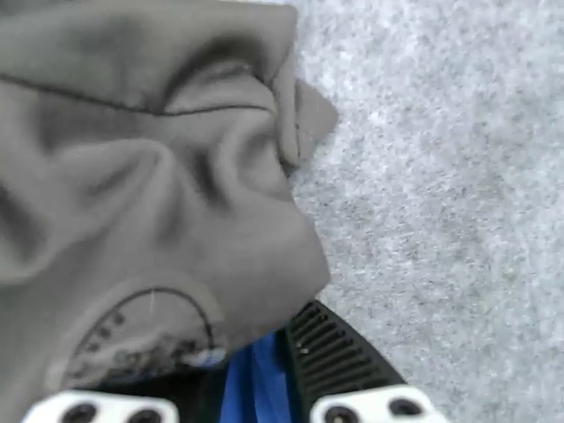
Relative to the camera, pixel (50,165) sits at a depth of 10.1 cm.
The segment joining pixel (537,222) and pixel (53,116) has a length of 14.4 cm.
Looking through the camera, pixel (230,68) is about 10.2 cm away.
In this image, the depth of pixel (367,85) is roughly 11.0 cm.
